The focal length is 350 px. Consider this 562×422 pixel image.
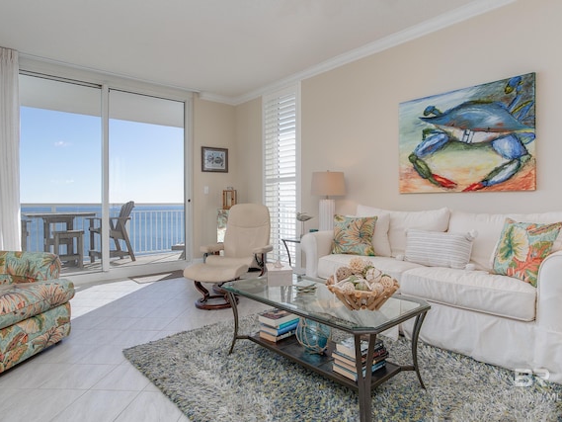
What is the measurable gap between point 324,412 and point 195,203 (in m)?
4.16

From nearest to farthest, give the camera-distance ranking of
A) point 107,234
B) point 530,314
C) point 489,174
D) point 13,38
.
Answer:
point 530,314, point 489,174, point 13,38, point 107,234

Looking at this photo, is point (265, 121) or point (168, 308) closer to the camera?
point (168, 308)

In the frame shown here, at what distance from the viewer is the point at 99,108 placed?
4.65 m

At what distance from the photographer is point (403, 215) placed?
131 inches

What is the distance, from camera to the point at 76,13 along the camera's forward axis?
309 centimetres

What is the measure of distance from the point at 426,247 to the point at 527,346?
3.13 ft

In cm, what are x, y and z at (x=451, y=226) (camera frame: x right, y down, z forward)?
(142, 13, 294)

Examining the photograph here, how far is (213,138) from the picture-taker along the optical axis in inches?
222

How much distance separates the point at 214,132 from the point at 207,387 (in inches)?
172

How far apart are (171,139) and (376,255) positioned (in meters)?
3.57

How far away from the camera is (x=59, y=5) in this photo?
296 cm

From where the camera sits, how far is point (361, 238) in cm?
330

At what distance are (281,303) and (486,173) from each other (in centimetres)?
214

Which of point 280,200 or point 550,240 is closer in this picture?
point 550,240

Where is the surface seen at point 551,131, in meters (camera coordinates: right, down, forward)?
(2.03, -0.59, 2.65)

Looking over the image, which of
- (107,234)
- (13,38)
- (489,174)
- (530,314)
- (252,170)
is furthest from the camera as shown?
(252,170)

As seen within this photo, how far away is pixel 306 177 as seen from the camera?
15.1ft

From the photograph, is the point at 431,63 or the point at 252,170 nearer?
the point at 431,63

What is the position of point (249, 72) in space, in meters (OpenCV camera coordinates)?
(-0.41, -1.80, 4.58)

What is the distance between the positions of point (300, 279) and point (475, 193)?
1750 millimetres

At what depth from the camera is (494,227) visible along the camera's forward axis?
271 centimetres

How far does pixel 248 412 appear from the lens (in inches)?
67.1
